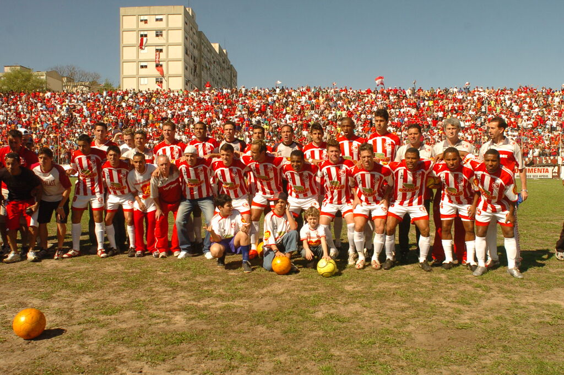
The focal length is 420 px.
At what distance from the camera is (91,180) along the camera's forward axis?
7.30 m

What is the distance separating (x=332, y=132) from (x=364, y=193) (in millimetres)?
23593

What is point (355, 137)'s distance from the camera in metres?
7.43

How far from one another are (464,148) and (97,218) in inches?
242

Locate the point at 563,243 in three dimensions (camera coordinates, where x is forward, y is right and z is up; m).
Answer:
(6.64, 4.46, -0.88)

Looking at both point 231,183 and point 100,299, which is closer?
point 100,299

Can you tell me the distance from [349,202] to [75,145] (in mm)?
27868

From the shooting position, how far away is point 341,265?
647cm

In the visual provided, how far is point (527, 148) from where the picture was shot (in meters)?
27.9

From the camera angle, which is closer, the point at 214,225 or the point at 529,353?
the point at 529,353

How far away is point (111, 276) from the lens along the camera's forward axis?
595 cm

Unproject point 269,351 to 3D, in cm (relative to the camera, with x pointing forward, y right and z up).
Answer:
(361, -11, -141)

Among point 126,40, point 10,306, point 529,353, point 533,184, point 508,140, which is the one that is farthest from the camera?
point 126,40

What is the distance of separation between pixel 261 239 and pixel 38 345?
4.74 meters

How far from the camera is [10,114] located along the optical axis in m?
34.0

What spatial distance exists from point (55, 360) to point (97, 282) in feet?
7.33

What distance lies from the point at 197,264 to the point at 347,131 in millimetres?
3329

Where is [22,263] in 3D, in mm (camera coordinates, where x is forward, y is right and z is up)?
(6676, -4137, -1211)

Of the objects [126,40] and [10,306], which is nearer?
[10,306]

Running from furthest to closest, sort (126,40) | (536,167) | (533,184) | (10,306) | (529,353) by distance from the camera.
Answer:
(126,40)
(536,167)
(533,184)
(10,306)
(529,353)

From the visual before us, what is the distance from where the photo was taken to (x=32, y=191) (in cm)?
696

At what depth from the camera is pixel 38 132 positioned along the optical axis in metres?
31.8

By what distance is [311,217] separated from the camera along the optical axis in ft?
21.2
